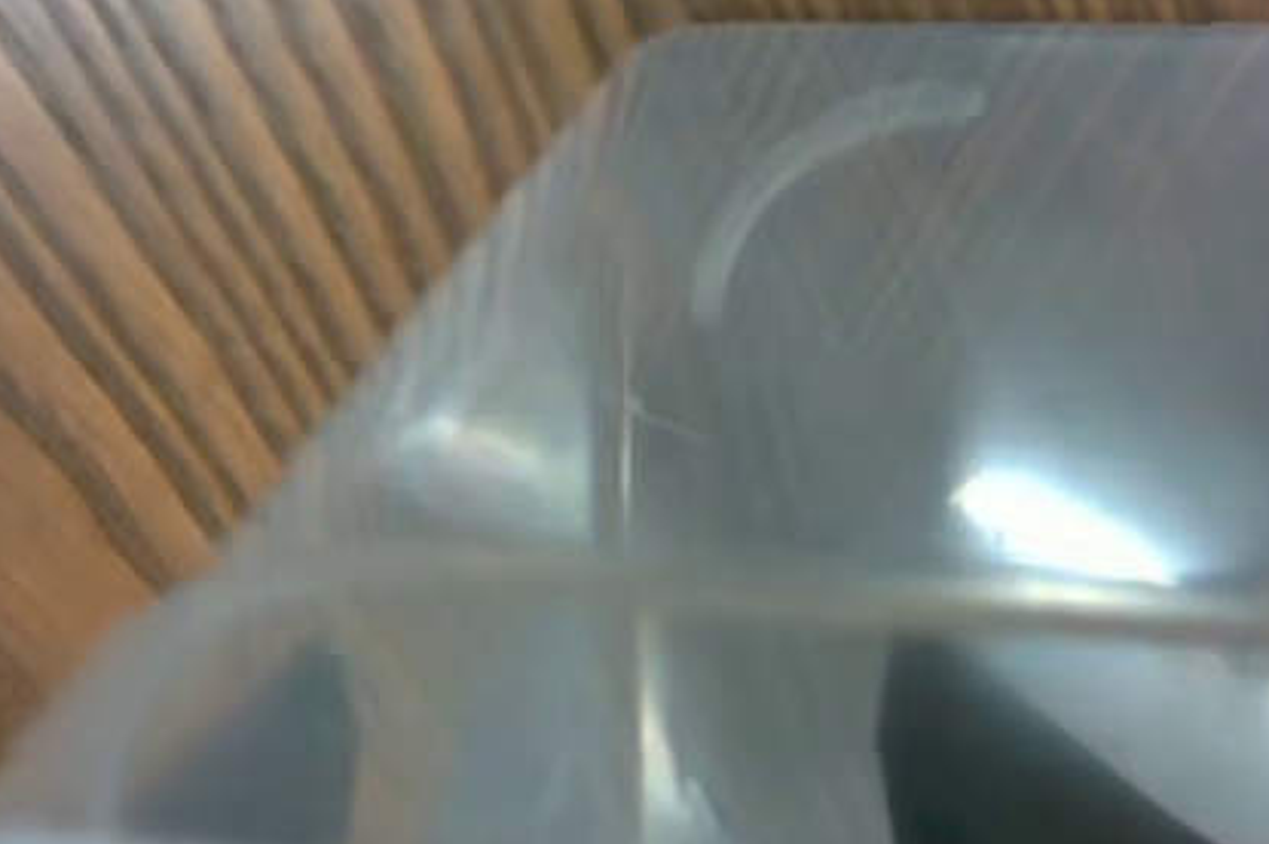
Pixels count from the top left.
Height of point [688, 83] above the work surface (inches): 0.0
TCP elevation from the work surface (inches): 1.6
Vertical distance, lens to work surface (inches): 4.1
